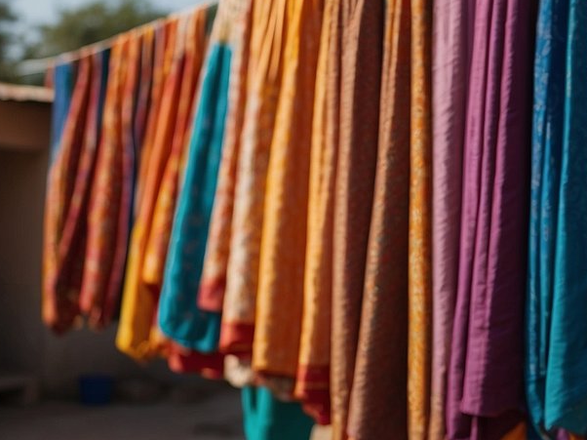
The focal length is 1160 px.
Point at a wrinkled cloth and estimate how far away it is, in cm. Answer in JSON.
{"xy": [352, 228], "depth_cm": 223.6}
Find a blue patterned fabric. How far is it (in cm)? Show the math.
Location: (196, 212)
Endpoints: (181, 344), (216, 42)
Size in the image = √((216 - 181)² + (344 - 42)²) = 304 px
Real size ≈ 72.2 cm
Distance from the camera = focal length · real size / size in the image = 1160 · 72.2 / 304 = 275.5 cm
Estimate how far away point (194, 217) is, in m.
2.761
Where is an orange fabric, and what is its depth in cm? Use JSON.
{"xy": [291, 179], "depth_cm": 247.5}
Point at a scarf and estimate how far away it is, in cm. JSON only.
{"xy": [396, 231], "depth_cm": 215.2}
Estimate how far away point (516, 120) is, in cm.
193.4
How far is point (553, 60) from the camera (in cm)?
190.9
